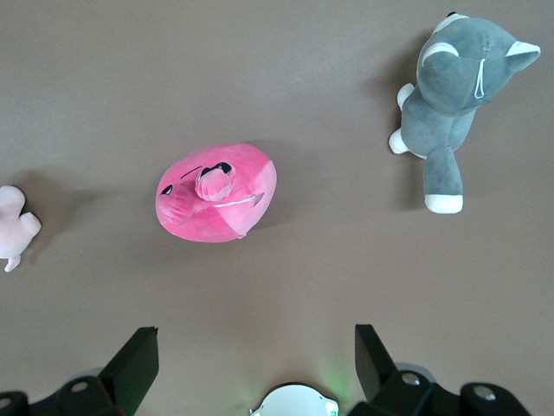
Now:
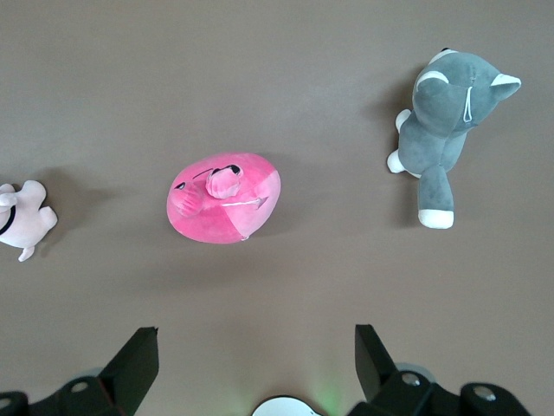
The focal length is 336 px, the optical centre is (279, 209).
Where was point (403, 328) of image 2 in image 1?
[410, 311]
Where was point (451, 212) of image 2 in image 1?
[460, 196]
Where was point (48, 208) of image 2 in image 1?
[29, 214]
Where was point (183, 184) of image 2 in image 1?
[170, 187]
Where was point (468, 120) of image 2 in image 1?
[480, 96]
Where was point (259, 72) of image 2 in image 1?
[244, 50]
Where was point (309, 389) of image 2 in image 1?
[317, 375]
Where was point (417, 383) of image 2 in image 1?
on the gripper
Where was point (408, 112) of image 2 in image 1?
[411, 87]
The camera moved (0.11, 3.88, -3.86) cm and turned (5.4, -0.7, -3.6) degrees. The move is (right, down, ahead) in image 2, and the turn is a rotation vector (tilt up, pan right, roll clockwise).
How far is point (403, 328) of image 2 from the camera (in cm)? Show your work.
In image 1: (410, 311)
Lens distortion: small
With the camera's turn undone = (410, 311) rotated by (-5.4, 0.7, 3.6) degrees = (412, 356)
Shift in y = 356 − 328 = 28 px
Pixels from centre = 356 − 209 = 147 px
Depth = (focal length × move down − pixels from centre × move ahead) / shift = (336 × 3.88 − 147 × (-3.86)) / 28 = (1303.68 − (-567.42)) / 28 = 1871.1 / 28 = 66.8 cm
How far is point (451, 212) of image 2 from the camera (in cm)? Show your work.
In image 1: (460, 196)
Lens distortion: small
With the camera's turn undone = (460, 196) rotated by (-5.4, 0.7, 3.6) degrees = (465, 239)
Shift in y = 239 − 212 = 27 px
Pixels from centre = 239 − 209 = 30 px
Depth = (focal length × move down − pixels from centre × move ahead) / shift = (336 × 3.88 − 30 × (-3.86)) / 27 = (1303.68 − (-115.8)) / 27 = 1419.48 / 27 = 52.6 cm
